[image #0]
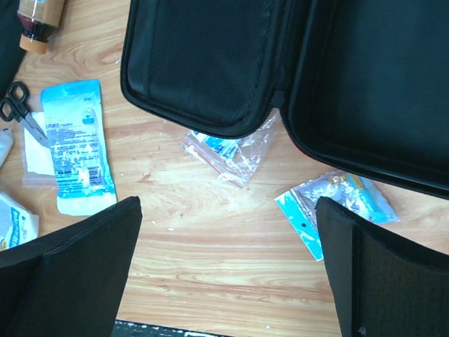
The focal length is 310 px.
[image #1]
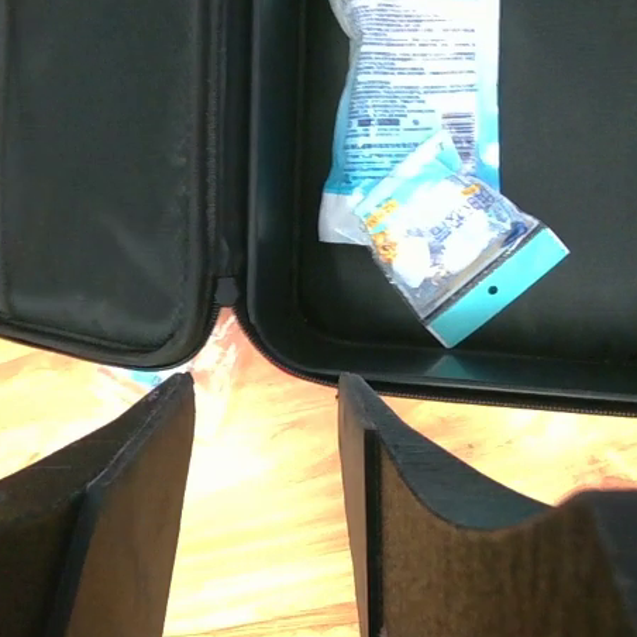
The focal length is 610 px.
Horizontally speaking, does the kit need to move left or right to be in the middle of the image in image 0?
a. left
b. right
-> a. left
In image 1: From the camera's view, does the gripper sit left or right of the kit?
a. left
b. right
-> b. right
